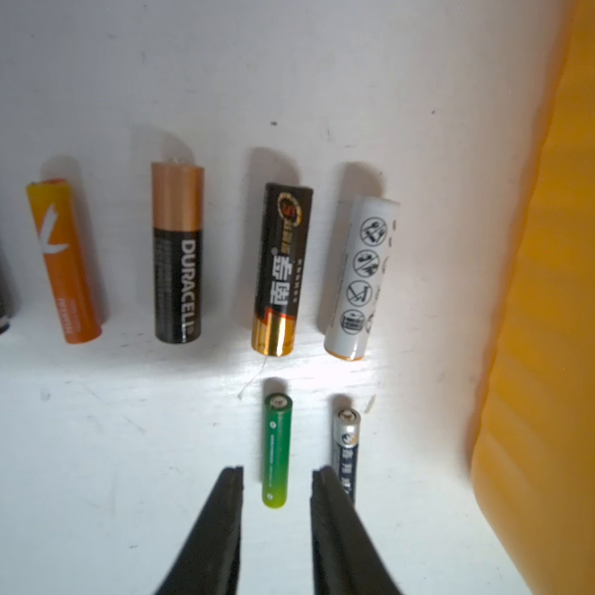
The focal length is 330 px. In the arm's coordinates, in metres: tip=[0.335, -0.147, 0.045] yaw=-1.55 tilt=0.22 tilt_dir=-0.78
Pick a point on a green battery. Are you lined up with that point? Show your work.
Green battery: at (276, 401)
Going straight down, the gripper lands at: (270, 423)
Gap right in the image ~ 0.003 m
Gap up in the image ~ 0.006 m
Image right, in the arm's axes = (cos(yaw), sin(yaw)) = (cos(-1.55), sin(-1.55)) = (0.021, -1.000)
Image up, in the arm's axes = (-sin(yaw), cos(yaw)) = (1.000, 0.021)
Move = gap right * image right + gap up * image up = 0.003 * (0.021, -1.000) + 0.006 * (1.000, 0.021) = (0.006, -0.003) m
New position = tip + move = (0.335, -0.147) + (0.006, -0.003) = (0.341, -0.150) m
Length of the move = sqrt(0.006**2 + (-0.003)**2) = 0.007 m
Lined up (within 0.02 m)? 0.007 < 0.02, so yes
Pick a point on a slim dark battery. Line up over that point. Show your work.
Slim dark battery: at (177, 178)
Going straight down, the gripper lands at: (270, 423)
Gap right in the image ~ -0.023 m
Gap up in the image ~ 0.078 m
Image right, in the arm's axes = (cos(yaw), sin(yaw)) = (cos(-1.55), sin(-1.55)) = (0.021, -1.000)
Image up, in the arm's axes = (-sin(yaw), cos(yaw)) = (1.000, 0.021)
Move = gap right * image right + gap up * image up = -0.023 * (0.021, -1.000) + 0.078 * (1.000, 0.021) = (0.078, 0.025) m
New position = tip + move = (0.335, -0.147) + (0.078, 0.025) = (0.413, -0.122) m
Length of the move = sqrt(0.078**2 + 0.025**2) = 0.082 m
Lined up before moving (within 0.02 m)? 0.082 >= 0.02, so no
